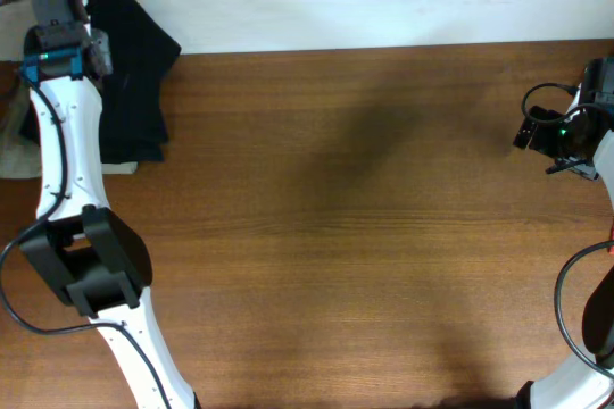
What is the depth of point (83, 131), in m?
0.57
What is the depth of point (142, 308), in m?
0.60
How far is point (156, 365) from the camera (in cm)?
62.8
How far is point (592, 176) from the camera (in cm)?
81.2
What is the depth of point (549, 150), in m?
0.79
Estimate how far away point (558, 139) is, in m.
0.76
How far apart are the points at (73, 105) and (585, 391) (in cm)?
65.5
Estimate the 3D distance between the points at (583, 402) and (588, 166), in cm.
35.9
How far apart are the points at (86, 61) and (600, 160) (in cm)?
61.7
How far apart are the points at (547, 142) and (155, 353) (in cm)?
62.8
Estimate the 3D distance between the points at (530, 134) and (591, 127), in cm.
19.0
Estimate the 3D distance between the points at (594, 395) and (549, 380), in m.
0.08
